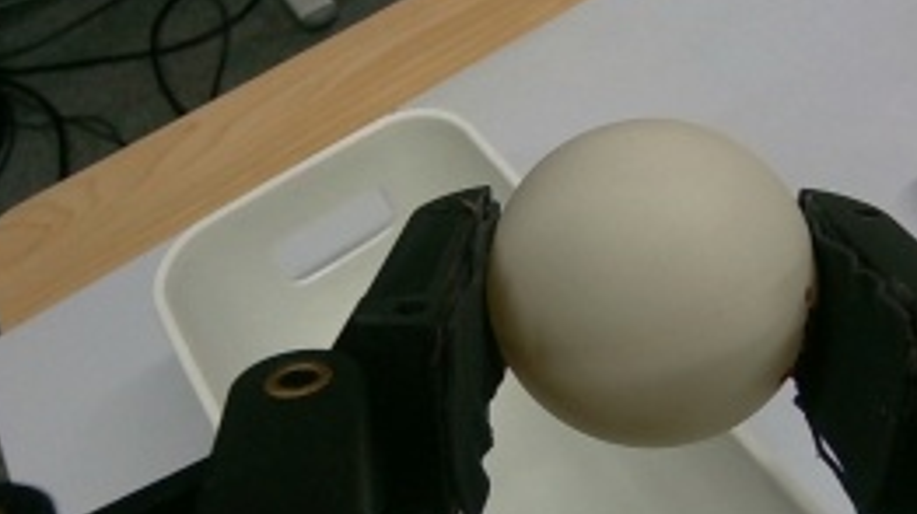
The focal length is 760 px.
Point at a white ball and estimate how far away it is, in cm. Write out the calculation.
Location: (652, 270)
Edges: (617, 442), (681, 123)
Apparent span = √((681 − 617)² + (442 − 123)²) = 325 px
Actual span ≈ 4.0 cm
Depth = focal length × actual span ÷ apparent span = 760 × 4.0 ÷ 325 = 9.4 cm
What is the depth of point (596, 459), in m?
0.255
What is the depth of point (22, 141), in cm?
131.1
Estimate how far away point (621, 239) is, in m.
0.086
